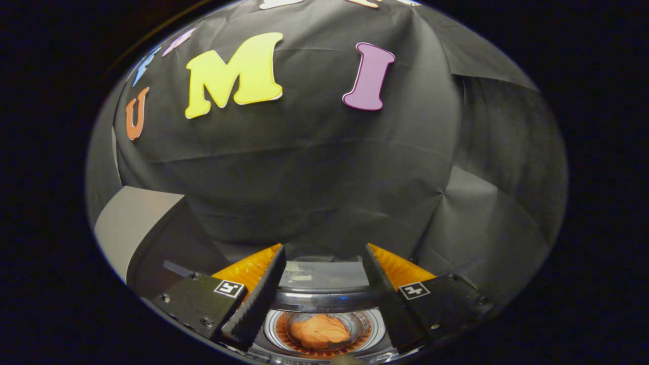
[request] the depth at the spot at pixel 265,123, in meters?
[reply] 0.405 m.
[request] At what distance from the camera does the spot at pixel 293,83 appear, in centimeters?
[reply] 34.6 cm.
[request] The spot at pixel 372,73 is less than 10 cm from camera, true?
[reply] No.
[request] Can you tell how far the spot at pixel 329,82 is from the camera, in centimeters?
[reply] 36.2 cm.
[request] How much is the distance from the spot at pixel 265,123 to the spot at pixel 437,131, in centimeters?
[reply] 53.5 cm.
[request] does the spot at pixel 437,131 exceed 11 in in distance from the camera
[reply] Yes.
